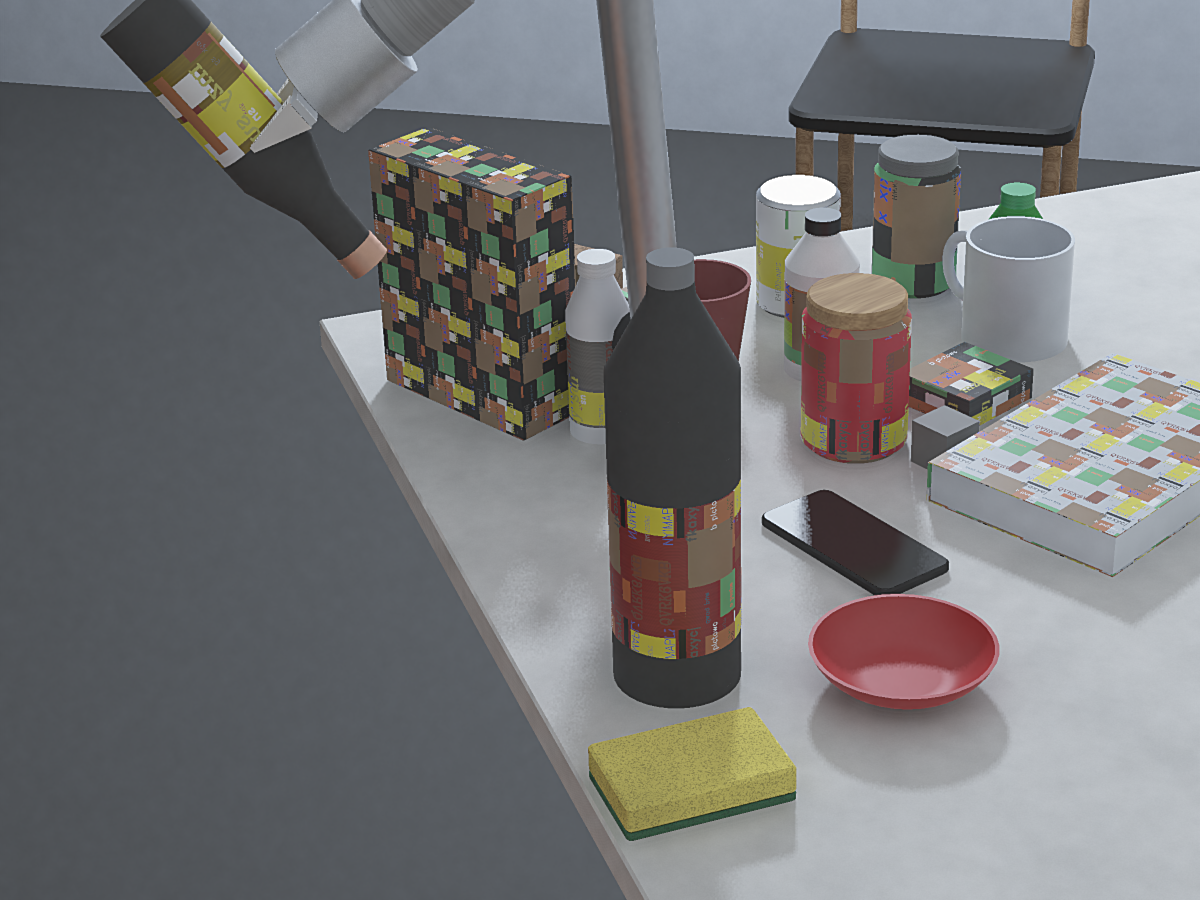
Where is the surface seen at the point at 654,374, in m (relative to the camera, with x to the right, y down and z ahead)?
(0.034, -0.047, 1.488)

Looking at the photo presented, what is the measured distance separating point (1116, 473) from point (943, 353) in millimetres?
243

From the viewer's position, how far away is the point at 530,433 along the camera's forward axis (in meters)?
1.937

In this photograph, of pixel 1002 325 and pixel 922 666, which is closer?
pixel 922 666

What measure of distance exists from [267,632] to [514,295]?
4.903ft

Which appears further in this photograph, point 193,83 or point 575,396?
point 575,396

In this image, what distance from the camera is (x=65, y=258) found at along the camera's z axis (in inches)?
173.38

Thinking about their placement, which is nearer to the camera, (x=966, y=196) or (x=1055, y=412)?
(x=1055, y=412)

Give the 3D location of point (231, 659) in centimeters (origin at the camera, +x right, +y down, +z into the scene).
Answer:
(-49.7, 28.2, 321.1)

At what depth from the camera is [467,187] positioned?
186.4 cm

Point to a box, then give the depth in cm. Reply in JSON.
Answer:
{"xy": [970, 383], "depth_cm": 193.9}

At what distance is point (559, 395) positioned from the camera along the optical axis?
1949 millimetres

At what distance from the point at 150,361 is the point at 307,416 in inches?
14.15

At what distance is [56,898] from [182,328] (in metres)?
1.535

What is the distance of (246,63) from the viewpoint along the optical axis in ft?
5.134

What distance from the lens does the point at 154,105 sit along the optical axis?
5103 mm

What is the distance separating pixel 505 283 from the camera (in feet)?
6.152

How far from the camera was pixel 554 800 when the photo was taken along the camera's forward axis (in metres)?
2.916

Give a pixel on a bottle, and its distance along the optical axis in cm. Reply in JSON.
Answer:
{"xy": [591, 341], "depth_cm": 188.2}
